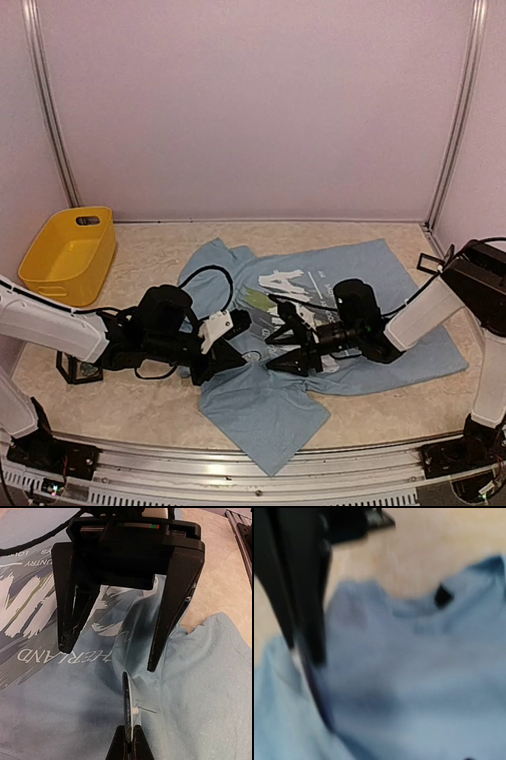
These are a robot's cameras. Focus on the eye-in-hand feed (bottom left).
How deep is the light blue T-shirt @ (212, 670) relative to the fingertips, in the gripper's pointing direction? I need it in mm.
Roughly 88 mm

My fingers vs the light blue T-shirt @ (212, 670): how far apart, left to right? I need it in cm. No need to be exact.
Right 9 cm

